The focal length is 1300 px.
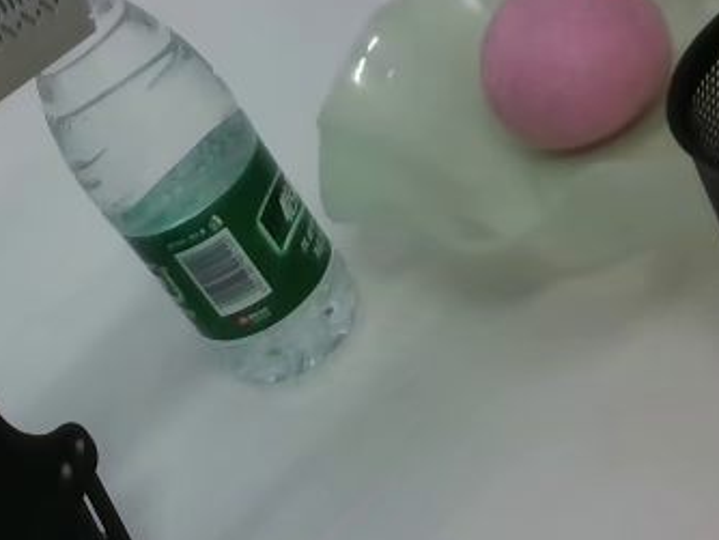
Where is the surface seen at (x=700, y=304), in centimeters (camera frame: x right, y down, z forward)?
(10.2, 1.1, 40.6)

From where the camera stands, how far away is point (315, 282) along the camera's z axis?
0.460 metres

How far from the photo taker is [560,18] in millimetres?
460

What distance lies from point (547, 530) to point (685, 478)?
0.130ft

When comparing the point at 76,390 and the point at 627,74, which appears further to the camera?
the point at 76,390

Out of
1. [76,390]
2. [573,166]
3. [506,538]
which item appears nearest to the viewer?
[506,538]

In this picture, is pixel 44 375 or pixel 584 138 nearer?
pixel 584 138

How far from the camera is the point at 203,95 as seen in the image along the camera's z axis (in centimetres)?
42.4

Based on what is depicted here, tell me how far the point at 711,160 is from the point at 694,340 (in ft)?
0.397

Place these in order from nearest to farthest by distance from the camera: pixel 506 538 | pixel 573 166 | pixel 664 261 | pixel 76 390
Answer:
pixel 506 538 → pixel 664 261 → pixel 573 166 → pixel 76 390

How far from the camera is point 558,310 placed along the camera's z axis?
434mm

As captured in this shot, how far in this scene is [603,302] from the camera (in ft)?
1.399

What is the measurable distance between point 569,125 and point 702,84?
14.7 centimetres

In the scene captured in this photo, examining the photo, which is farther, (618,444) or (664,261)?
(664,261)

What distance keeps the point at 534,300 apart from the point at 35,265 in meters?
0.303

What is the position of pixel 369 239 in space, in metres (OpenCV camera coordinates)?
(0.004, -0.012, 0.519)

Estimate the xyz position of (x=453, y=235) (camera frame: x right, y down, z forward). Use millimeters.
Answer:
(29, -11, 416)

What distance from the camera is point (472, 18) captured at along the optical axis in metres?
0.529

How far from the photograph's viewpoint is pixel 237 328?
456 mm

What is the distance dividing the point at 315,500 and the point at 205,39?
0.394 metres

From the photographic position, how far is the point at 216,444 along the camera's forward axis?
0.470 metres

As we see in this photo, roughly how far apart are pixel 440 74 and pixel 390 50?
0.022 m

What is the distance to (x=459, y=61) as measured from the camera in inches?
20.61
